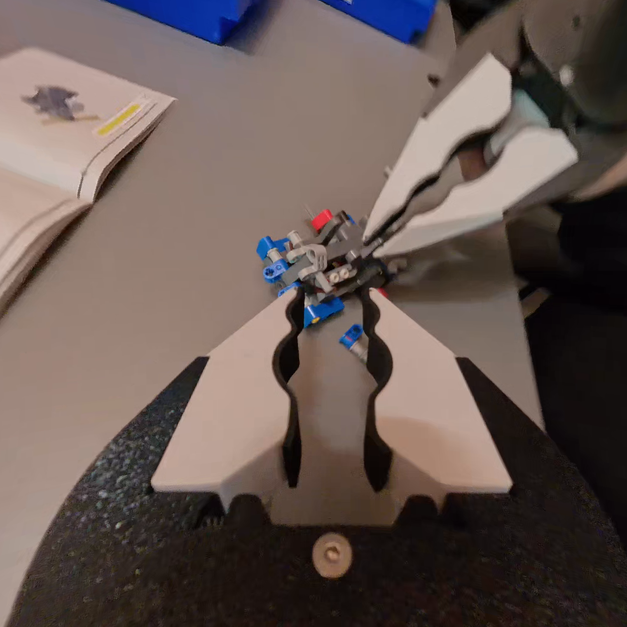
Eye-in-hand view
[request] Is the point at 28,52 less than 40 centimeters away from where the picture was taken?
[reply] Yes
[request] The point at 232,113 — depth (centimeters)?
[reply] About 29.9 centimeters
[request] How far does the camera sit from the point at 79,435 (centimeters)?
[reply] About 14.8 centimeters
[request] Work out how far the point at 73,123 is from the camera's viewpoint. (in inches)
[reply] About 9.2 inches
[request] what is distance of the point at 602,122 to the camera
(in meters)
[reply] About 0.145 meters
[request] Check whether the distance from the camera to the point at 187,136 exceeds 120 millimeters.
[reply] Yes
